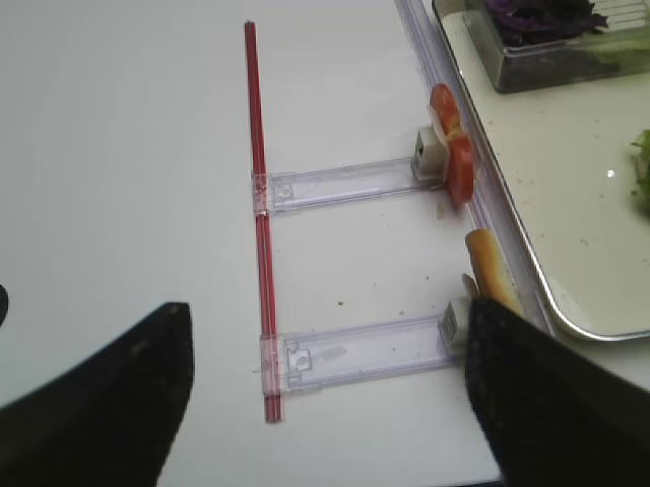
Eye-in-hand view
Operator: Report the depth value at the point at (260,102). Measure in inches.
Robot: 18.2
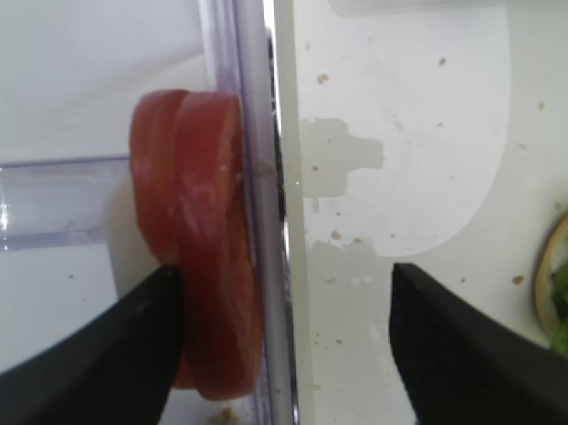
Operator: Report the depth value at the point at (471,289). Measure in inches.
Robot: 7.7
